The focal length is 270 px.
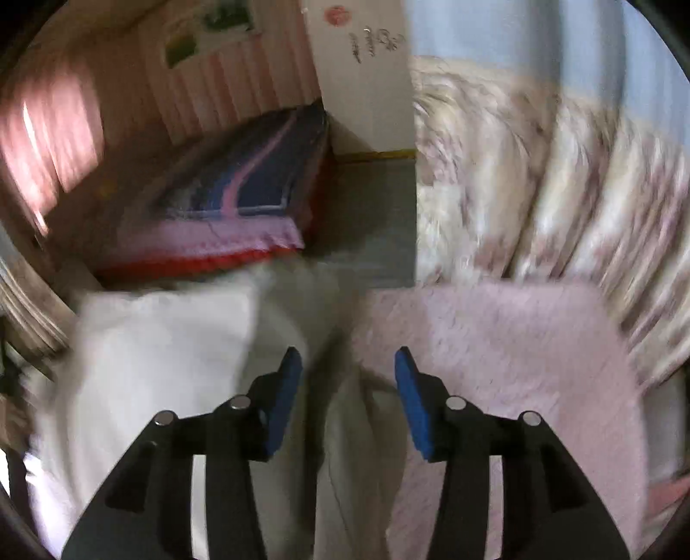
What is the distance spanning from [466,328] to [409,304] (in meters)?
0.074

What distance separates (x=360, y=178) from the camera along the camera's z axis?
2.091 meters

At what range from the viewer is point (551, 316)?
25.0 centimetres

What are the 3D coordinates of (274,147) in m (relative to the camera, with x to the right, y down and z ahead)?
(-0.436, -0.822, 1.425)

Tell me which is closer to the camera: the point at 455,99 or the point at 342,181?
the point at 455,99

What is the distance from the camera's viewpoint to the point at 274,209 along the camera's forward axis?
3.518ft

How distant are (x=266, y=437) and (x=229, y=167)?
62.62 inches

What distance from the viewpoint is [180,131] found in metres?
2.543

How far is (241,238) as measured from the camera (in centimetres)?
123.5

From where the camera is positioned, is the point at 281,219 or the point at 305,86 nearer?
the point at 281,219

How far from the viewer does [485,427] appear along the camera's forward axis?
6.3 centimetres

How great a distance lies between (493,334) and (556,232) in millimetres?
146

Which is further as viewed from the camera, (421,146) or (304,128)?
(304,128)

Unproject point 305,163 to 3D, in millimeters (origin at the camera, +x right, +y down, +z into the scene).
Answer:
(-209, -630, 1289)

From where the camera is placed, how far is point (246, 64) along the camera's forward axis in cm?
200.3

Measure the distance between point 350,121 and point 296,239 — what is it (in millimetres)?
1508

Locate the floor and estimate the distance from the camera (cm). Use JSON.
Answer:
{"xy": [370, 241], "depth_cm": 155.2}

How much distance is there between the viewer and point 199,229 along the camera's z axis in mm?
1201
